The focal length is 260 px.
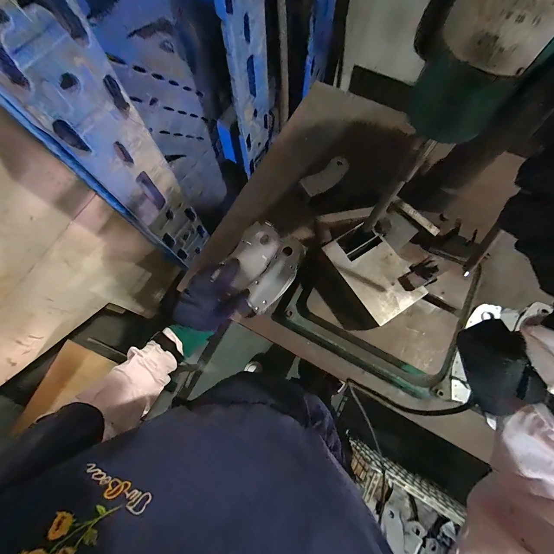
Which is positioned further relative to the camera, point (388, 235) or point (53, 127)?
point (388, 235)

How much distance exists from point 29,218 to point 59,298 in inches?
10.60

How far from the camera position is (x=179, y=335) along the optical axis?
0.474 meters

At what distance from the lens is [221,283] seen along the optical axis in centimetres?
49.2

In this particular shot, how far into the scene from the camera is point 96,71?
399mm

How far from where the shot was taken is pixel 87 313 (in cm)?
85.8

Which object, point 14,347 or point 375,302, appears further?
point 14,347

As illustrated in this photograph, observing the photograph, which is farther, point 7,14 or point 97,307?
point 97,307

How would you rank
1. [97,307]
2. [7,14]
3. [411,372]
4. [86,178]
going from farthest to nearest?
[97,307] > [86,178] > [411,372] > [7,14]

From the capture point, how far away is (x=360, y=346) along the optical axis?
56.3 centimetres

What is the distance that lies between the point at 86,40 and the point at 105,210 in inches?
17.96

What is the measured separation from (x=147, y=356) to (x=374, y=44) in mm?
1445

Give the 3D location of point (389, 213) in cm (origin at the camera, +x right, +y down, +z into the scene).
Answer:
(25.0, -14.1, 58.3)

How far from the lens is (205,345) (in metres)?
0.485

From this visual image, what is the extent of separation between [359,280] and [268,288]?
190 millimetres

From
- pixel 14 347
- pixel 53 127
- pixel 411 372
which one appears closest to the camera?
pixel 53 127

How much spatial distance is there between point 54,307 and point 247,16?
2.926 ft

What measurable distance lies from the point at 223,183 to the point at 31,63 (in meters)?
0.757

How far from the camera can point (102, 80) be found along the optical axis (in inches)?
16.25

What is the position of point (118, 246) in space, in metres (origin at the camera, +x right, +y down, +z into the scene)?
(-0.509, -0.099, 0.843)

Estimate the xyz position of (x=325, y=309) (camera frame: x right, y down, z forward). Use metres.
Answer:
(0.104, 0.071, 0.567)

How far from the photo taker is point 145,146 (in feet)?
1.789

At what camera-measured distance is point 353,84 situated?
4.056 feet
